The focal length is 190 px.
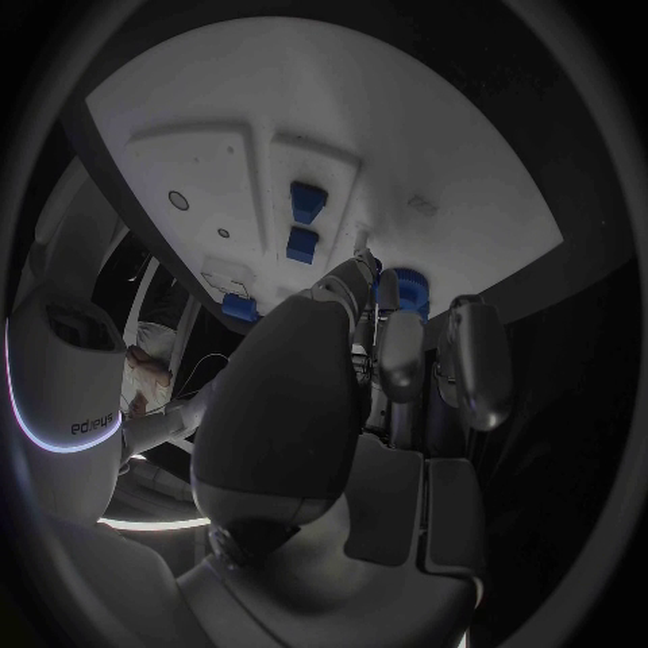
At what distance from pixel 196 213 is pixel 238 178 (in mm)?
72

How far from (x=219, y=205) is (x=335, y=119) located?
4.36 inches

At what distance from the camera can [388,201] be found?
0.114m

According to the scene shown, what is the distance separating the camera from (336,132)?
0.269 feet

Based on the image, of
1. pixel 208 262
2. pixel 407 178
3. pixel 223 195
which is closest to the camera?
pixel 407 178

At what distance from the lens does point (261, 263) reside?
0.218 m

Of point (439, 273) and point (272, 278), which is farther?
point (272, 278)

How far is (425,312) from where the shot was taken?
0.204 meters

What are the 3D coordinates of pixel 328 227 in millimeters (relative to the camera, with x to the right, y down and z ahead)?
(1, -60, 135)

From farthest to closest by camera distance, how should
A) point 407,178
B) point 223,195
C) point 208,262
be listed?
1. point 208,262
2. point 223,195
3. point 407,178

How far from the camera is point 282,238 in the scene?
0.508 ft

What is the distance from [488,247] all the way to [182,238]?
31.8cm

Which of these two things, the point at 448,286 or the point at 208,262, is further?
the point at 208,262

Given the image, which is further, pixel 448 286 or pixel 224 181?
pixel 448 286

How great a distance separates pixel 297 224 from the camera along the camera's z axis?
13.8 centimetres

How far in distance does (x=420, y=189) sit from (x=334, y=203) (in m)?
0.058

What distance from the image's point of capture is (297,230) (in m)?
0.141

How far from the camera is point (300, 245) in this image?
140 mm

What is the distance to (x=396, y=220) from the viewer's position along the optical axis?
0.125 meters

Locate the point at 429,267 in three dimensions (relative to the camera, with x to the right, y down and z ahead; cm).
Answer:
(9.8, -4.3, 15.8)

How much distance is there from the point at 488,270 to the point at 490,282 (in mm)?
20

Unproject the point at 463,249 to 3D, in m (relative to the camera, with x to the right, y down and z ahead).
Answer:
(0.113, -0.051, 0.125)

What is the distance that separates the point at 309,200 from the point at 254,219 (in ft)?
0.207
